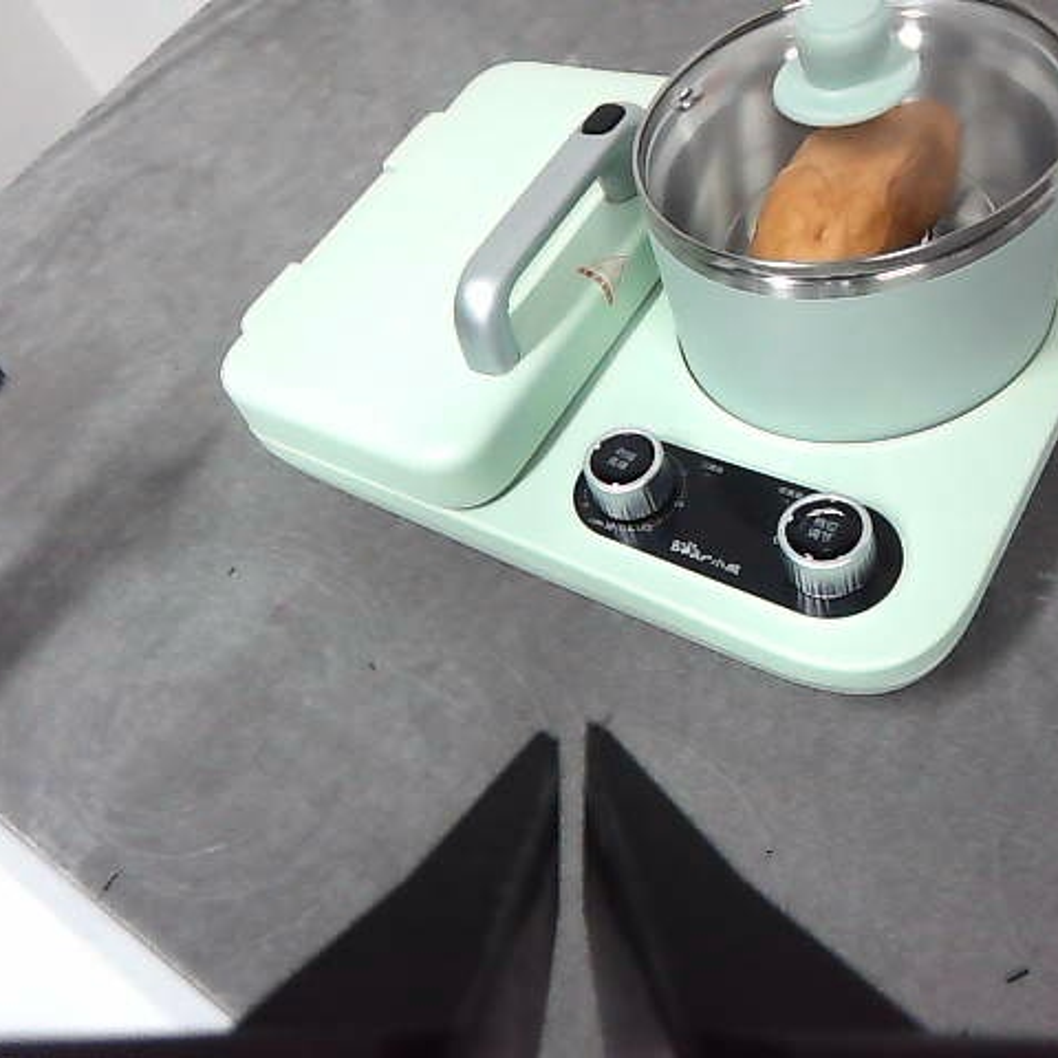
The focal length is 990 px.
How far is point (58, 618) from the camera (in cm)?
53.2
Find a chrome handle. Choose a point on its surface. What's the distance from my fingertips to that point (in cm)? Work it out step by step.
Where the fingertips would meet: at (574, 764), depth ≈ 12.3 cm
Chrome handle: at (527, 243), depth ≈ 40.2 cm
Ahead = object depth - fingertip depth = 40.2 - 12.3 = 27.9 cm
Right of the fingertips ≈ -1.7 cm
Down from the fingertips ≈ -14.4 cm
Distance = √(ahead² + right² + down²) = √(27.9² + (-1.7)² + (-14.4)²) = 31.4 cm
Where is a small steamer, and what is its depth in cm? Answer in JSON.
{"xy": [858, 331], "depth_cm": 33.8}
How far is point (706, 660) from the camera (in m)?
0.414
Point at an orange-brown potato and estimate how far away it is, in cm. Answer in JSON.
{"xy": [858, 184], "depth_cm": 35.1}
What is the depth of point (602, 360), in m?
0.447
